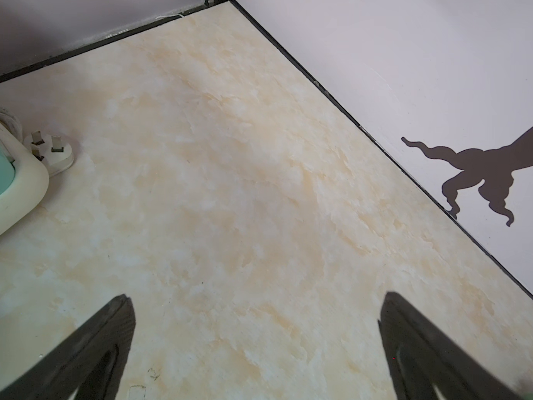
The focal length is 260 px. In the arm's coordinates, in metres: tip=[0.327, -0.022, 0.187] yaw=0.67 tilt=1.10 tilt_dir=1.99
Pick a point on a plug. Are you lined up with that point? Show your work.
Plug: at (50, 150)
Where the gripper would land if lowered vertically: (167, 330)
Gap right in the image ≈ -0.130 m
Gap up in the image ≈ 0.129 m
Image right, in the arm's axes = (cos(yaw), sin(yaw)) = (cos(0.67), sin(0.67)) = (0.784, 0.621)
Image up, in the arm's axes = (-sin(yaw), cos(yaw)) = (-0.621, 0.784)
Move = gap right × image right + gap up × image up = -0.130 × (0.784, 0.621) + 0.129 × (-0.621, 0.784) = (-0.182, 0.020) m
Goal = tip + move = (0.327, -0.022) + (-0.182, 0.020) = (0.145, -0.002) m
Length of the move = √((-0.182)² + 0.020²) = 0.183 m
Lined up (within 0.02 m)? 0.183 ≥ 0.02, so no
